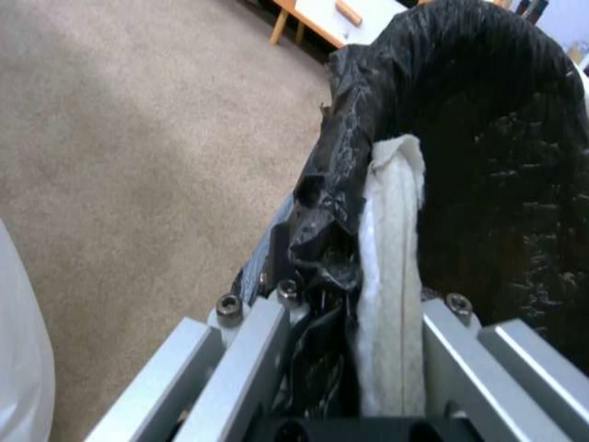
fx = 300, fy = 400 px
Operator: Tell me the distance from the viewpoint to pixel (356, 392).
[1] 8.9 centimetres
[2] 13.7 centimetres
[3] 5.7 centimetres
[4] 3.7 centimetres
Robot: [1] 8.9 centimetres
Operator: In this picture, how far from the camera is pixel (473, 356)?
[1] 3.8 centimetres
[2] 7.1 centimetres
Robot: [2] 7.1 centimetres
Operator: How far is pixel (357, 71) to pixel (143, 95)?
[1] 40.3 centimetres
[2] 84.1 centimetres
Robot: [2] 84.1 centimetres
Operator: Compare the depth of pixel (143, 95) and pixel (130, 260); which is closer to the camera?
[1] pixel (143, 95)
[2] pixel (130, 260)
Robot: [2] pixel (130, 260)
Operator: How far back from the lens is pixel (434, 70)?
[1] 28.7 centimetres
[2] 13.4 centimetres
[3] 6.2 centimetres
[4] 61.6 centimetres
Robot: [2] 13.4 centimetres
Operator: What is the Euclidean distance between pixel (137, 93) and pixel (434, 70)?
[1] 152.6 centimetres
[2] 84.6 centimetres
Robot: [2] 84.6 centimetres
